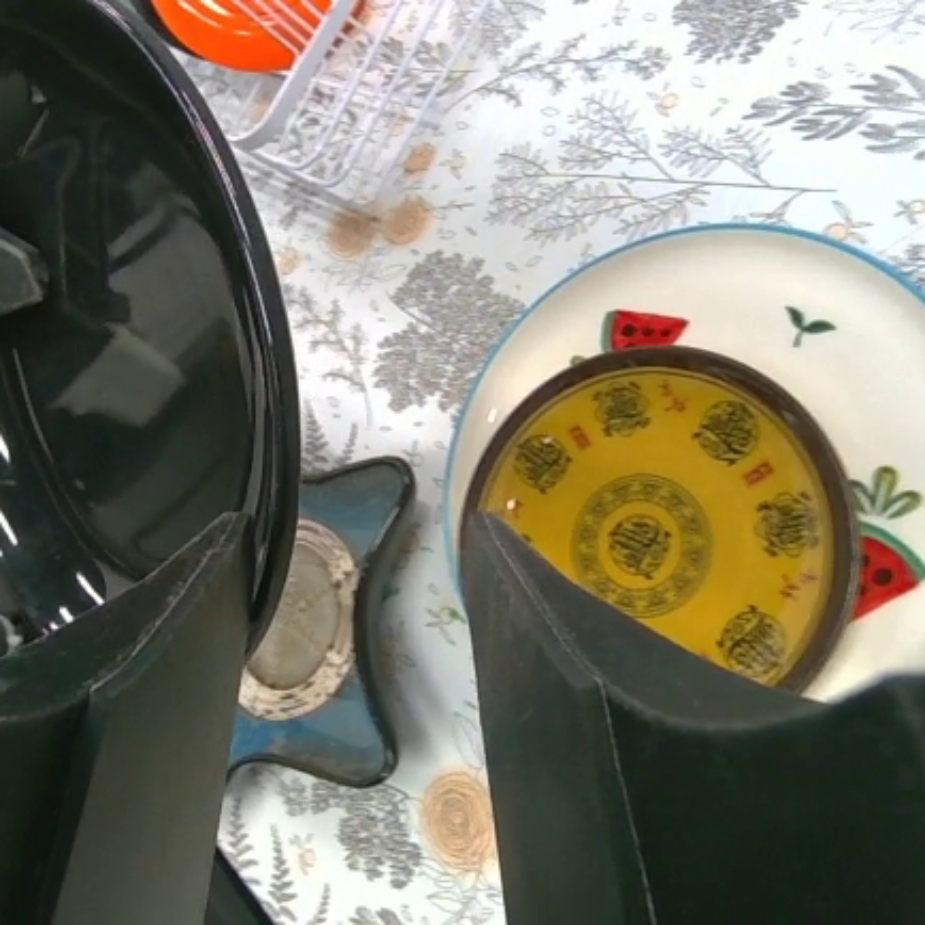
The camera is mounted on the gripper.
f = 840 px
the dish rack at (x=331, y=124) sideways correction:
Left by 0.9 in
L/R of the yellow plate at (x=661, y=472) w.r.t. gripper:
Right
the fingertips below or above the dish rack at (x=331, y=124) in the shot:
Below
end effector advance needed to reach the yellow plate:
4.5 in
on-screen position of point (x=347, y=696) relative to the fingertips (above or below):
Below
